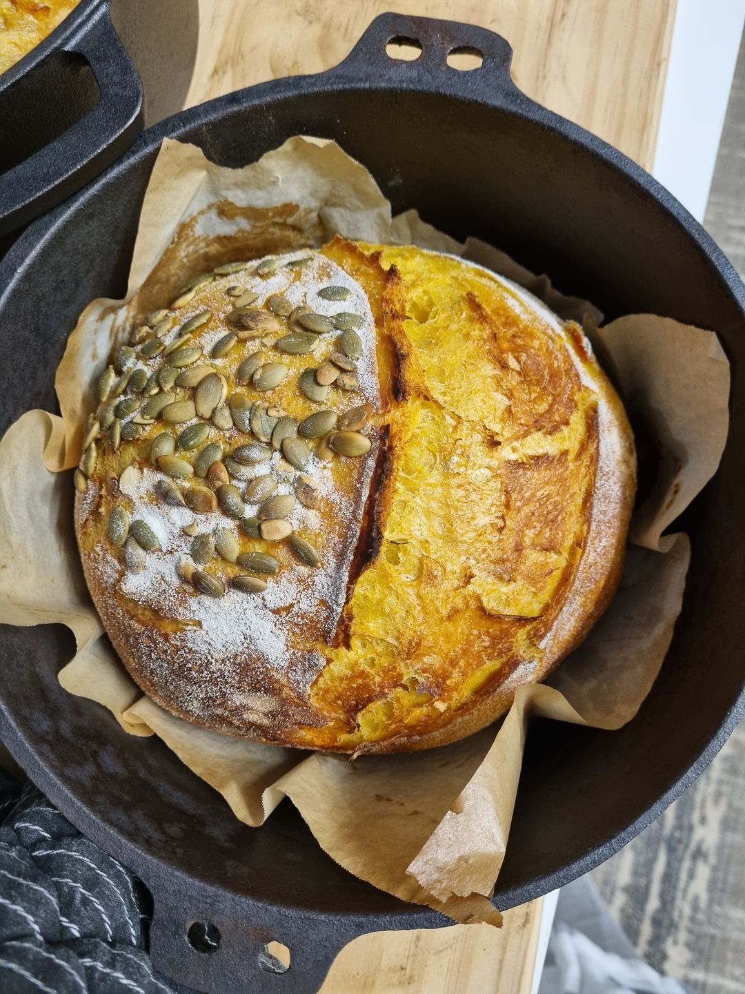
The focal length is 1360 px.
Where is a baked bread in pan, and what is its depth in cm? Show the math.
Pixel: (350, 497)
Edge pixels: (79, 544), (632, 449)
Apparent size = √((632 - 79)² + (544 - 449)²) = 561 px
Actual size ≈ 20.6 cm
Distance = focal length × actual size / apparent size = 1360 × 20.6 / 561 = 49.9 cm
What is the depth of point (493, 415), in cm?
49.8
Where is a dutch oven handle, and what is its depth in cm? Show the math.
Pixel: (433, 58)
Edge pixels: (354, 47), (509, 67)
Apparent size = √((509 - 354)² + (67 - 47)²) = 156 px
Actual size ≈ 5.7 cm
Distance = focal length × actual size / apparent size = 1360 × 5.7 / 156 = 49.7 cm
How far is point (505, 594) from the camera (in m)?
0.498
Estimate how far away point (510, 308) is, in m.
0.522
